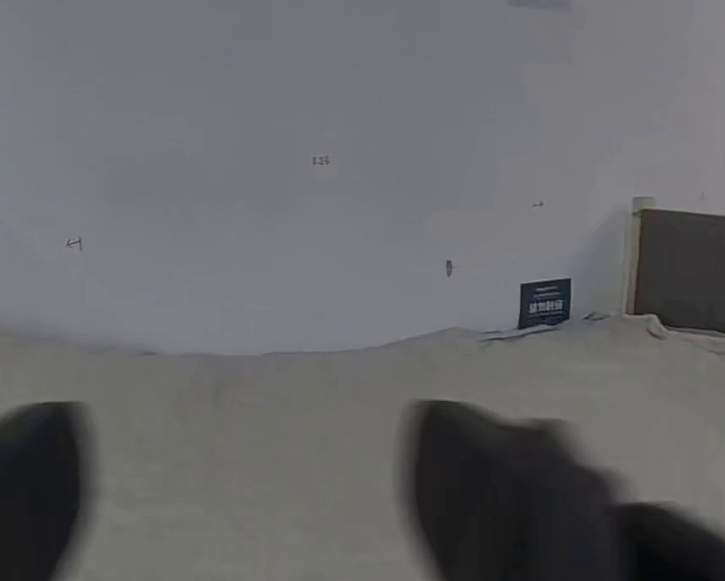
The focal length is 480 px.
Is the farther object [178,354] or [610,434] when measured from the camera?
[178,354]

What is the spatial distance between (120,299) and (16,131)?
0.54 metres

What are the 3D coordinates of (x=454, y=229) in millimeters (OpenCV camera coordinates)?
(248, -155, 1265)

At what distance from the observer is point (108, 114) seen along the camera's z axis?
3.341 feet

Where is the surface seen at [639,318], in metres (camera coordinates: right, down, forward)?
(0.773, 0.109, 1.218)

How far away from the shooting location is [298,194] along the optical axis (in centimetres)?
116.2

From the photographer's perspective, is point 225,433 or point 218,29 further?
point 218,29

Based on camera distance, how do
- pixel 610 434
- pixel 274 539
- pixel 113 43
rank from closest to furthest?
pixel 274 539
pixel 610 434
pixel 113 43

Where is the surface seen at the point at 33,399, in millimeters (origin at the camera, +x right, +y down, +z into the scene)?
(-599, 238, 746)

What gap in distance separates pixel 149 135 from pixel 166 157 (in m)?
0.07

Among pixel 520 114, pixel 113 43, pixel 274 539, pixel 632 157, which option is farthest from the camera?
pixel 632 157

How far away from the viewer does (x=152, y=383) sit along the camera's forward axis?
35.93 inches

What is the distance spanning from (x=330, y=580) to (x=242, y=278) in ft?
2.75

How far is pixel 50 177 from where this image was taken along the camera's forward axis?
40.26 inches

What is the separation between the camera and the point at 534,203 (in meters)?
1.30

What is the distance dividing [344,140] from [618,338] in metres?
0.86

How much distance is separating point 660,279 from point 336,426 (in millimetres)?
982

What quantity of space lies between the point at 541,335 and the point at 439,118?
24.66 inches

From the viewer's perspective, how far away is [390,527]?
21.99 inches

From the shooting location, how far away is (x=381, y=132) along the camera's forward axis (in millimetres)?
1169

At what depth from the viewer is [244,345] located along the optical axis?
1.22 meters

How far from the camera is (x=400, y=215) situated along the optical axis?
122.7cm

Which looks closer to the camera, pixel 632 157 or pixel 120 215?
pixel 120 215
